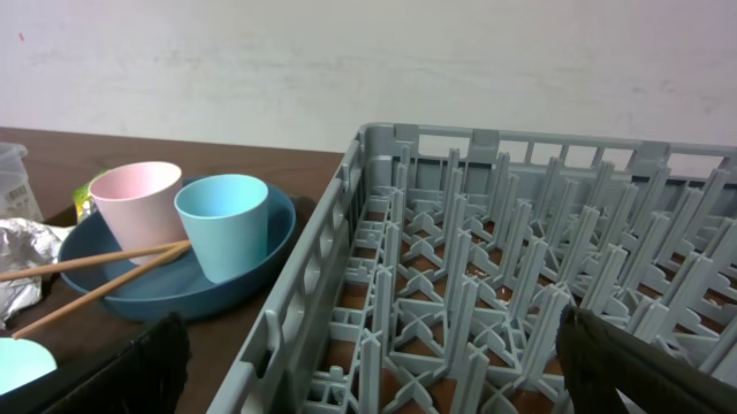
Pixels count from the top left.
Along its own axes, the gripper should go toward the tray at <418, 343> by 40 mm right and 144 mm down.
